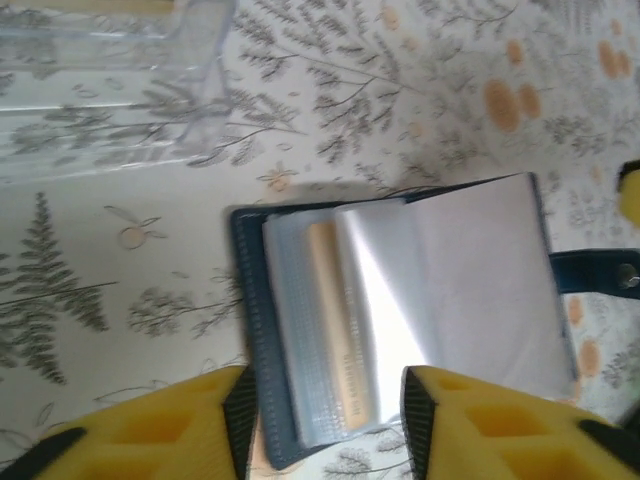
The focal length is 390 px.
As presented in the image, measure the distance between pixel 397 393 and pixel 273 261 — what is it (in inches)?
3.06

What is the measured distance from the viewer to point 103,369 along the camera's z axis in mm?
128

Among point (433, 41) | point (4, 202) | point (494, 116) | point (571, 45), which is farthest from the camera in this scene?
point (571, 45)

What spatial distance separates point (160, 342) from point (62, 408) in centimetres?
3.4

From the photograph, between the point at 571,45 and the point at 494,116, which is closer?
the point at 494,116

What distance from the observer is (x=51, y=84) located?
13.1 centimetres

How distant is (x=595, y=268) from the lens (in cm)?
18.2

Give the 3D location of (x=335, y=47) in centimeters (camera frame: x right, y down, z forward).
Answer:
(0.6, -10.0, 20.1)

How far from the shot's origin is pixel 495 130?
26.8cm

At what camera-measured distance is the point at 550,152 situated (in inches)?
11.99

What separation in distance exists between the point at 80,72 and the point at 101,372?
4.10 inches

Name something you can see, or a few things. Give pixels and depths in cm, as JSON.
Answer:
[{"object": "card holder", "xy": [480, 280], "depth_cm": 17.4}, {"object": "tan card", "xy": [335, 330], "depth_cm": 16.2}]

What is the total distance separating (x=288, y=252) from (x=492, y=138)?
184 millimetres

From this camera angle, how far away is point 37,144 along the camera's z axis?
0.416 ft

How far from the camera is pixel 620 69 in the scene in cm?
40.7

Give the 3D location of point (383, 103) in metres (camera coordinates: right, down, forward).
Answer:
(0.033, -0.075, 0.214)

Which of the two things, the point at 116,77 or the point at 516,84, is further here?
the point at 516,84

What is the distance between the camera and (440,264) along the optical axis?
18.2 cm
